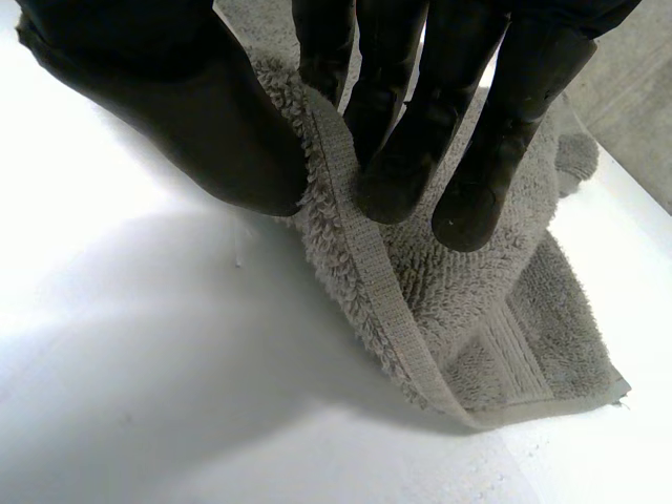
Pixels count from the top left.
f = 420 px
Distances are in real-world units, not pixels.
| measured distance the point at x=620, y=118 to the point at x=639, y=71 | 2.4 inches. |
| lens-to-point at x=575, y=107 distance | 24.4 inches. |
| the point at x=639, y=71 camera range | 21.9 inches. |
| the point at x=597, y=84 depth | 23.4 inches. |
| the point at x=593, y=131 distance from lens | 23.8 inches. |
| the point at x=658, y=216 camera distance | 20.3 inches. |
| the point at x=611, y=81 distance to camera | 22.9 inches. |
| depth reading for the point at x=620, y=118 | 22.8 inches. |
